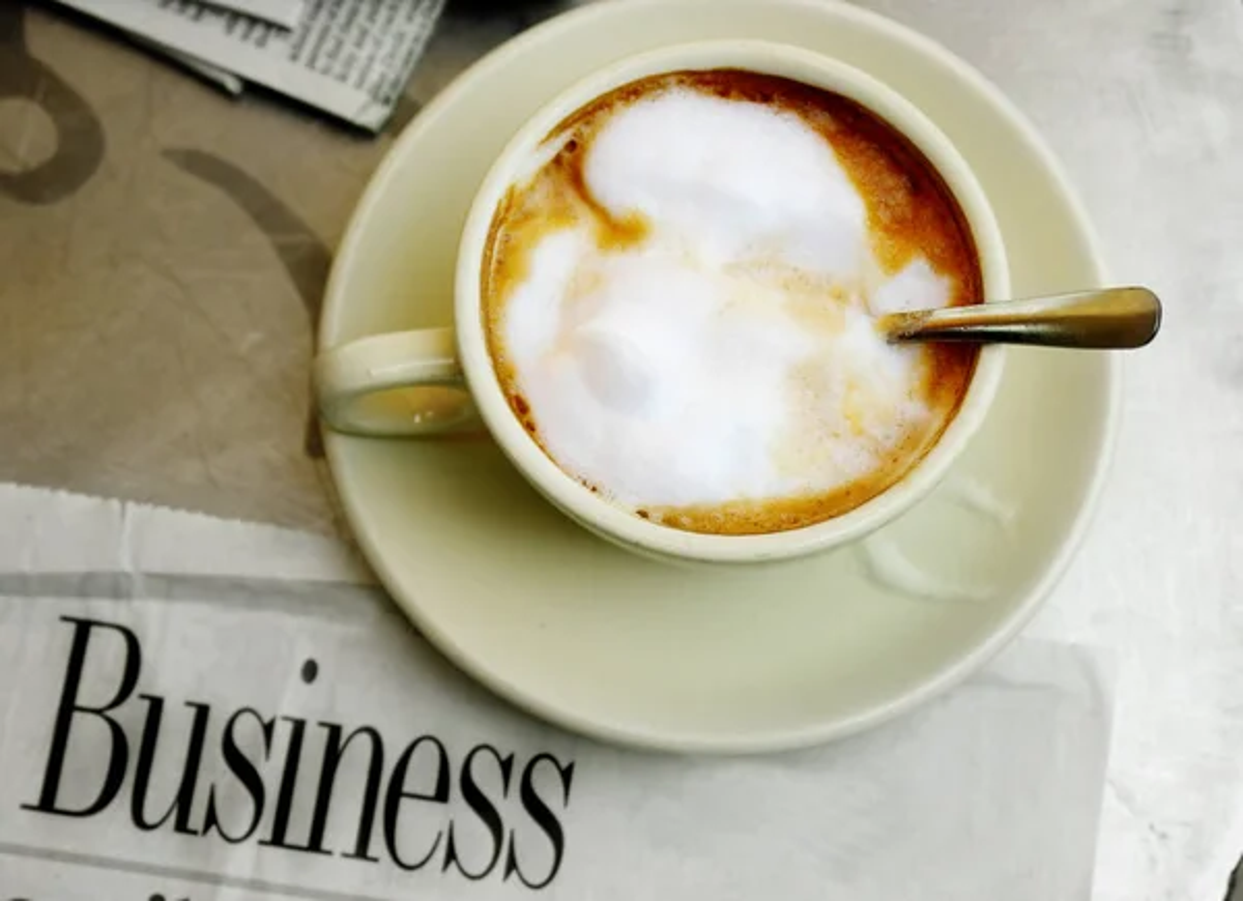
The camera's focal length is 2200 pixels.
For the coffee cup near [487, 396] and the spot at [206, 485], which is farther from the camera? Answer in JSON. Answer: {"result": "spot at [206, 485]"}
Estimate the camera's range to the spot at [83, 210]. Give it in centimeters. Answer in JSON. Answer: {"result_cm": 48.3}
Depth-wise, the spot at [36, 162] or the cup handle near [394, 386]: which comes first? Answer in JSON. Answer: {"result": "cup handle near [394, 386]"}
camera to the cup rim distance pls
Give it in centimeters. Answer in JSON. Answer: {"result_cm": 37.8}
